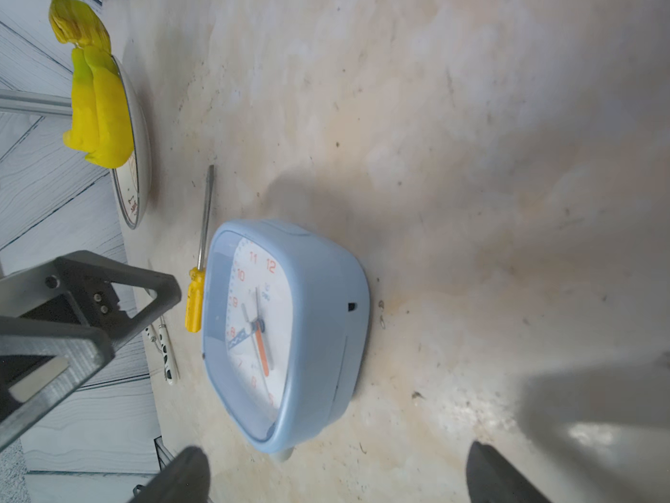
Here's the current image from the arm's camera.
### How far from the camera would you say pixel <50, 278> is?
Roughly 18.9 cm.

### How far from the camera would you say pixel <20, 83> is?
Roughly 65.0 cm.

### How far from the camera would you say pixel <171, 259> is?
Roughly 40.6 cm.

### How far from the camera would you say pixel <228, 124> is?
Roughly 22.8 cm.

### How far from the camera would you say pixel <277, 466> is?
Roughly 24.1 cm.

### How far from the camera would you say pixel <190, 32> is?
Roughly 26.0 cm.

